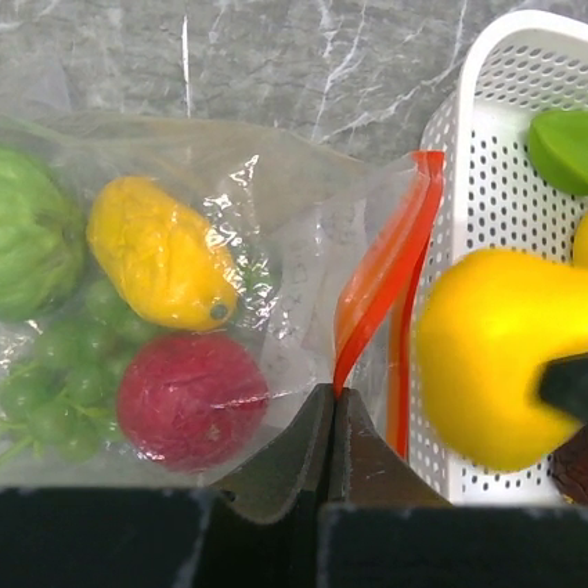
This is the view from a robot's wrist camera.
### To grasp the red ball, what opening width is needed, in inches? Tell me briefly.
About 2.9 inches, judging by the image.

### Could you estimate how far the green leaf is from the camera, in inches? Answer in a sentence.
I'd say 15.7 inches.

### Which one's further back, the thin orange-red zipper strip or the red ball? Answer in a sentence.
I think the red ball.

